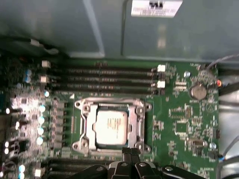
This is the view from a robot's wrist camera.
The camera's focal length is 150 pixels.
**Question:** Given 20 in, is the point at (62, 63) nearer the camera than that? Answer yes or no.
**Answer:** yes

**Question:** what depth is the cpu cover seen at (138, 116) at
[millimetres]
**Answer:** 193 mm

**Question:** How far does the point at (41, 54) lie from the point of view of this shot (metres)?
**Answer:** 0.198 m

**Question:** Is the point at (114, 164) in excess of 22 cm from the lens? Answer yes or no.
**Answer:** no

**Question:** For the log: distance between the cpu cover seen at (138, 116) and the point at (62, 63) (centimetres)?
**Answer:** 12.6 cm

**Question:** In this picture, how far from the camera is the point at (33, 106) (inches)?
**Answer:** 7.8 in

